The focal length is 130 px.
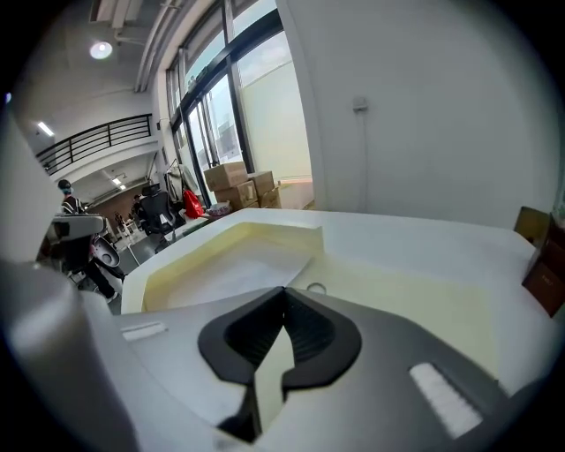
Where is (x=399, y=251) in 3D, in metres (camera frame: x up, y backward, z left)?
(-0.054, -0.204, -0.219)

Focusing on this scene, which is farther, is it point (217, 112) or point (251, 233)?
point (217, 112)

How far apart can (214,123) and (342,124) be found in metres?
1.99

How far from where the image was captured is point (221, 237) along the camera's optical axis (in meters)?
0.27

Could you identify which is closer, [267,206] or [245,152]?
[267,206]

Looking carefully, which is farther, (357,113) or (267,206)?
(267,206)

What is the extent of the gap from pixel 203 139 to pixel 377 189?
2615 millimetres

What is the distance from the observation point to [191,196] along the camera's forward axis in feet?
7.75

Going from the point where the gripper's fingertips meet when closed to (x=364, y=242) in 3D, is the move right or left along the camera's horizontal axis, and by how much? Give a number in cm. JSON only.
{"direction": "right", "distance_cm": 17.5}

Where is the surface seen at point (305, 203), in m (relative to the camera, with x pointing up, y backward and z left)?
(0.214, -1.470, -0.243)

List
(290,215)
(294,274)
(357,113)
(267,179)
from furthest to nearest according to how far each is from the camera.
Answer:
(267,179)
(357,113)
(290,215)
(294,274)

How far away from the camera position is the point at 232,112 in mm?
1391

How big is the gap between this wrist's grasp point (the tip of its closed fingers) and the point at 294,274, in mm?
118

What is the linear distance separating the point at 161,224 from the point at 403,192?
10.143 ft

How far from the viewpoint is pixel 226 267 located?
0.25 m

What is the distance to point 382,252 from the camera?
0.21m

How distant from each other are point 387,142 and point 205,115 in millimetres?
2526

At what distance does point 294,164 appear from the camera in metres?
1.31

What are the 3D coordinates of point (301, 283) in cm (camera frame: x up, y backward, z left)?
(-9.6, -19.6, -2.7)

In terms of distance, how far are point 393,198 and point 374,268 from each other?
790 mm

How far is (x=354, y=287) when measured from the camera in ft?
0.55

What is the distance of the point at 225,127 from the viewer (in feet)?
5.13

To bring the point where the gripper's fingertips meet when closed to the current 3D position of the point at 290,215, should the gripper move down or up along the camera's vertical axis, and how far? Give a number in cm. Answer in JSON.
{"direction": "up", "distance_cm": 7.7}

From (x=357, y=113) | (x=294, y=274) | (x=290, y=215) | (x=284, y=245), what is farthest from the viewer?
(x=357, y=113)

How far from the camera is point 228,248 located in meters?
0.28

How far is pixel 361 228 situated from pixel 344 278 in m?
0.17

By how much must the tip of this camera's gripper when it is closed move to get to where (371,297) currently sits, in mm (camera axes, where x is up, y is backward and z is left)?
(-48, -41, -124)
